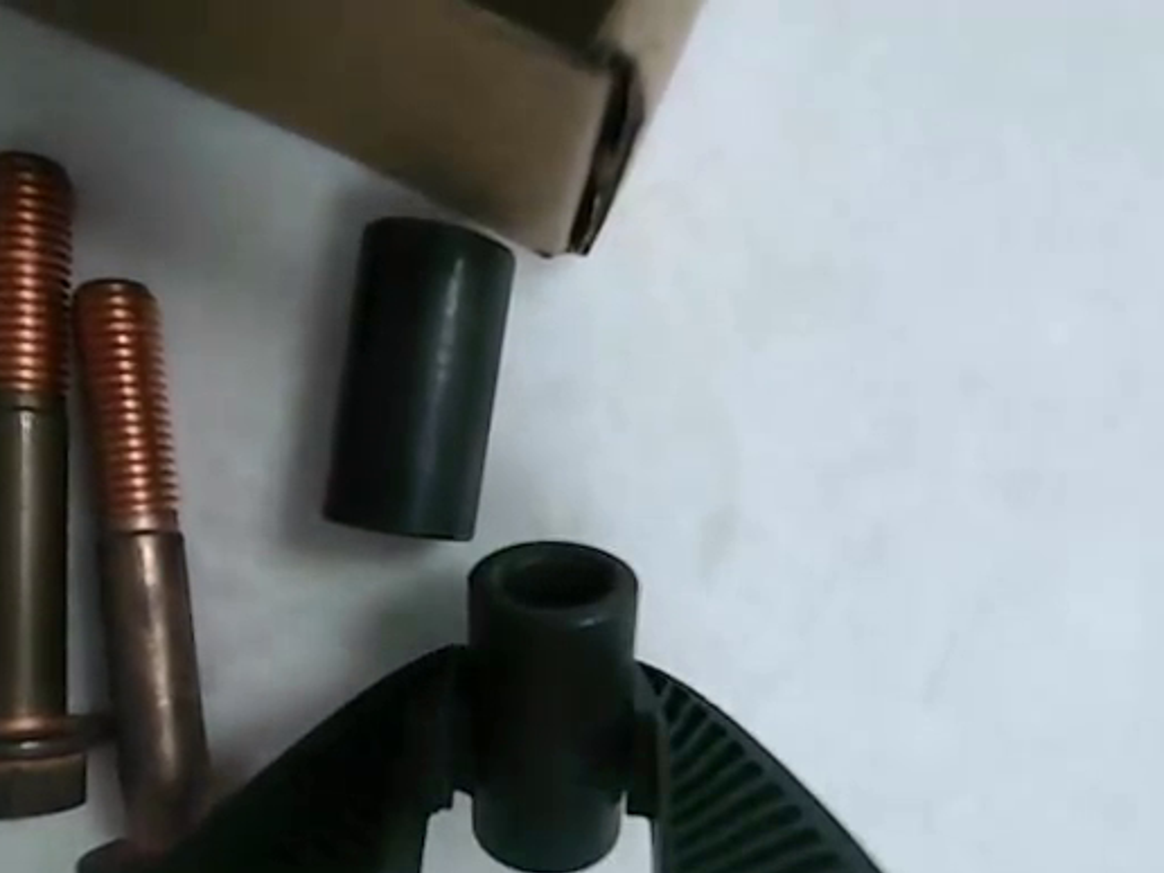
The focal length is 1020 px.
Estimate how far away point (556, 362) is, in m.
0.130
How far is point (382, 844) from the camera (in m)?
0.094
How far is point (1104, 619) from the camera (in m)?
0.137
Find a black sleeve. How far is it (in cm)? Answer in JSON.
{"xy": [556, 635], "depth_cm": 10.7}
